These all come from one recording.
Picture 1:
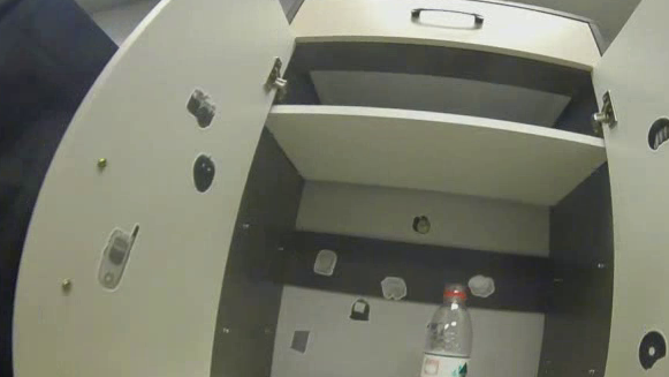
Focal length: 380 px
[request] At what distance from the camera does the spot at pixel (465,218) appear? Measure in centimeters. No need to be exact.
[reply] Roughly 65 cm
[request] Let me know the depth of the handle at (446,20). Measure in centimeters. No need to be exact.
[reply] Roughly 52 cm
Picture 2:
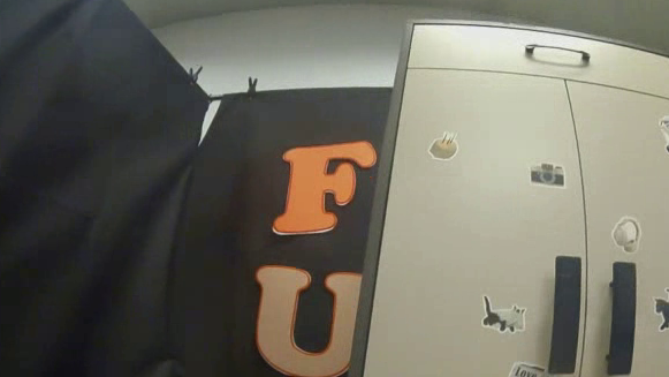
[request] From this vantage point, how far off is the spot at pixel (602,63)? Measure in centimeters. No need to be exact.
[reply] Roughly 47 cm
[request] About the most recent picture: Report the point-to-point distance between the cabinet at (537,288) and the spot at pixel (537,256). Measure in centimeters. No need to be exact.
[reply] Roughly 4 cm
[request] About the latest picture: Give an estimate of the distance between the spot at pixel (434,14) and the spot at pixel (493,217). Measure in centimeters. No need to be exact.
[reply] Roughly 200 cm
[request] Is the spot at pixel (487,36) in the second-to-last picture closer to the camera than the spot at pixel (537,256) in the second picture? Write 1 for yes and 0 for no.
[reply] 0
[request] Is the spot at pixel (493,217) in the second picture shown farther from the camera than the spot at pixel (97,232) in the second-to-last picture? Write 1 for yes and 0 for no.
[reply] 1
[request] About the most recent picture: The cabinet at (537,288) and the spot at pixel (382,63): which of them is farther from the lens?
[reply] The spot at pixel (382,63)
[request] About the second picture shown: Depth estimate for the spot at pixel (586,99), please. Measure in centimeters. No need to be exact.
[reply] Roughly 45 cm
